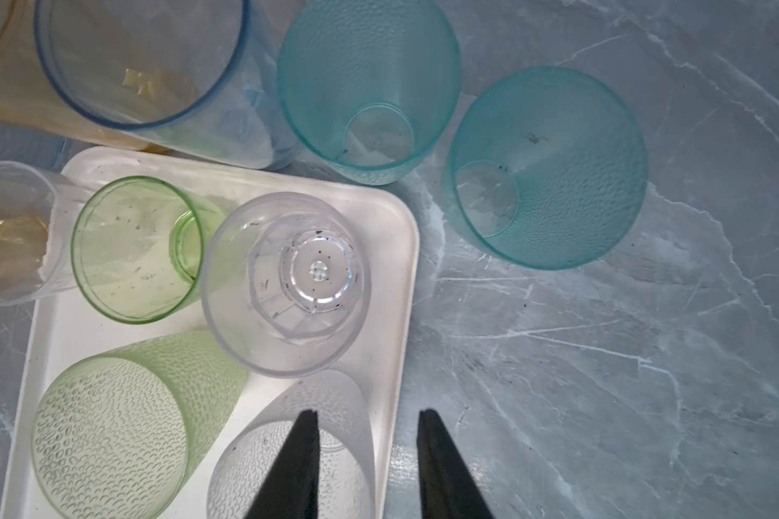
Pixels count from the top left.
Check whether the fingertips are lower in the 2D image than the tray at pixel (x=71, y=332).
yes
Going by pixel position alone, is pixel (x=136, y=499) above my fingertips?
no
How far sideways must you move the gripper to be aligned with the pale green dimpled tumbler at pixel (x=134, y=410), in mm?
left: 109mm
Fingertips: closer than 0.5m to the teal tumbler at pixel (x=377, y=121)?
yes
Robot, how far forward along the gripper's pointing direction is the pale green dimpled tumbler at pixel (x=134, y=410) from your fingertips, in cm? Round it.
roughly 5cm
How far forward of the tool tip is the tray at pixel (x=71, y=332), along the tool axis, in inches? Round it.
roughly 6in
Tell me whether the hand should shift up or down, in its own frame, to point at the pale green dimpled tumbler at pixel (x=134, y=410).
down
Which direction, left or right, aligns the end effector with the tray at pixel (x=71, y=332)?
left
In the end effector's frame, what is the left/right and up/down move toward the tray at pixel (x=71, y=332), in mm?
left: 225mm and down: 104mm
